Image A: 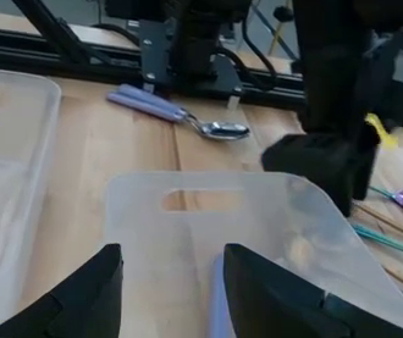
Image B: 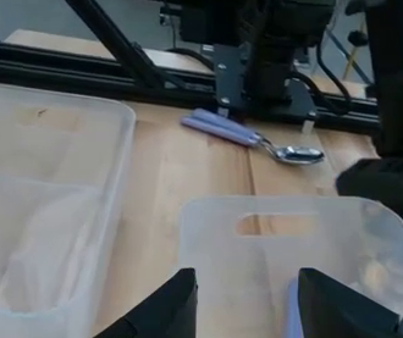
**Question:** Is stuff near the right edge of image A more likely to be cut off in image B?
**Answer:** yes

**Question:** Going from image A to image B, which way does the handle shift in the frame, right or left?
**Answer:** right

